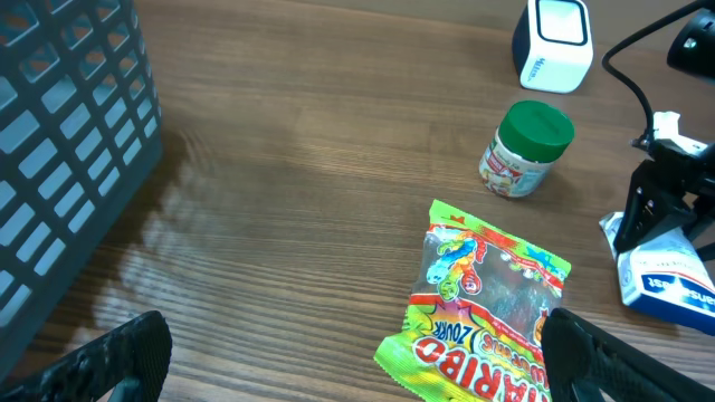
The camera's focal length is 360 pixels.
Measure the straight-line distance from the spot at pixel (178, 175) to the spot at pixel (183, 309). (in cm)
14.6 centimeters.

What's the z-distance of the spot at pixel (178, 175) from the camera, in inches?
14.6 inches.

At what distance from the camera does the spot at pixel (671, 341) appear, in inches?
12.4 inches.

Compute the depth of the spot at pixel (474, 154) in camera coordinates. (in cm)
43.4 centimeters.

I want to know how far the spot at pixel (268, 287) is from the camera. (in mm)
310 millimeters.

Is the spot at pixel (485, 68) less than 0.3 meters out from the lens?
No.

